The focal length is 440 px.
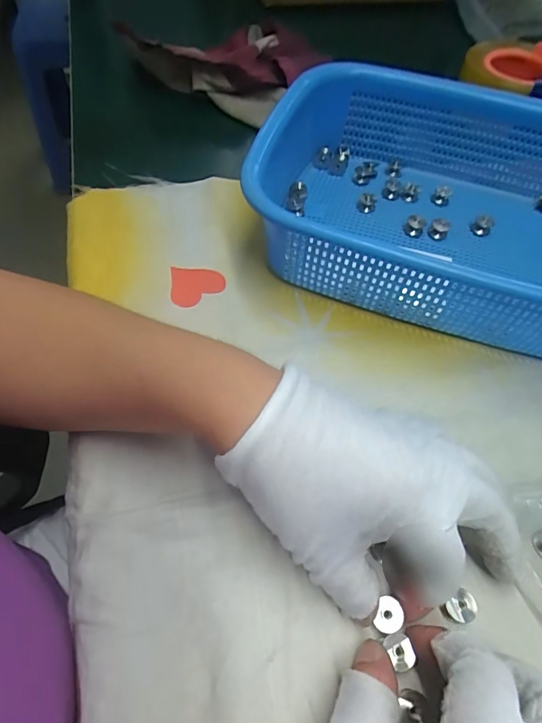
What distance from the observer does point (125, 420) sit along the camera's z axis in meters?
0.217

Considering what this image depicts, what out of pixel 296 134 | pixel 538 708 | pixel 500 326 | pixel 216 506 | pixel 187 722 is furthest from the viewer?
pixel 296 134

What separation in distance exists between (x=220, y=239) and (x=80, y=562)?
0.232 meters

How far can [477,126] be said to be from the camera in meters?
0.358

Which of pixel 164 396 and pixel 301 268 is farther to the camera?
pixel 301 268

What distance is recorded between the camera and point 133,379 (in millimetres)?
193

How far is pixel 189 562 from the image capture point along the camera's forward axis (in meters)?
0.214

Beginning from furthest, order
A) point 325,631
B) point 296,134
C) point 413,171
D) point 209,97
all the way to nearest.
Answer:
1. point 209,97
2. point 413,171
3. point 296,134
4. point 325,631

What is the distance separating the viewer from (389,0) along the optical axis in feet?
1.882

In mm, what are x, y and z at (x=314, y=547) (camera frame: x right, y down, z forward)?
(18, 76, 179)

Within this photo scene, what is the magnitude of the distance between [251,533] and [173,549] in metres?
0.039

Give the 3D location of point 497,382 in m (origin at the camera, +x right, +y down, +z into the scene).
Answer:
(0.145, 0.013, 0.280)

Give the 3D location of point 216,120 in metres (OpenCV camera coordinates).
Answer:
(-0.056, -0.246, 0.445)

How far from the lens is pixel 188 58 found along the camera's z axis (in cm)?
41.2

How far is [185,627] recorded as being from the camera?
199mm

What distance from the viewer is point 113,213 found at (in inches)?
13.39

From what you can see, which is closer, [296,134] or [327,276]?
[327,276]

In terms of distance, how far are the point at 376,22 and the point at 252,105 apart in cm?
25.4

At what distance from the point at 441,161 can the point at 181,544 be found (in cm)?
36.7

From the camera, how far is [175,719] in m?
0.182

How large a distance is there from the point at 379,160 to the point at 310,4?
13.28 inches

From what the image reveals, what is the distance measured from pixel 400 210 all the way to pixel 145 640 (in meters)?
0.342
